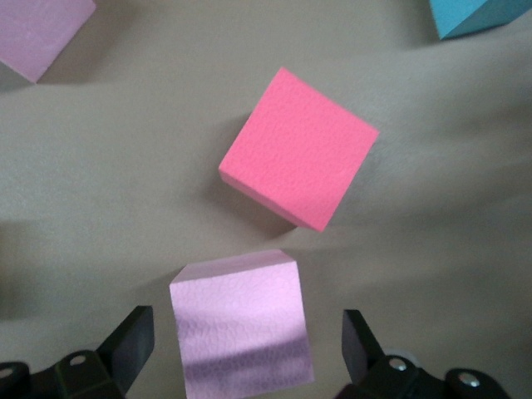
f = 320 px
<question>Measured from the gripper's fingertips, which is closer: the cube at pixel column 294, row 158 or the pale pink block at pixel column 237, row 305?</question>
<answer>the pale pink block</answer>
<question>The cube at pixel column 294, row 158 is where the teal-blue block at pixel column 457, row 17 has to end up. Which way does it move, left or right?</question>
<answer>left</answer>
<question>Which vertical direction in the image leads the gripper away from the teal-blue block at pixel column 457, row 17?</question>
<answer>down</answer>
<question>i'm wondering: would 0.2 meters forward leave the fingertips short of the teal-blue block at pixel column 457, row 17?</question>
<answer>no</answer>
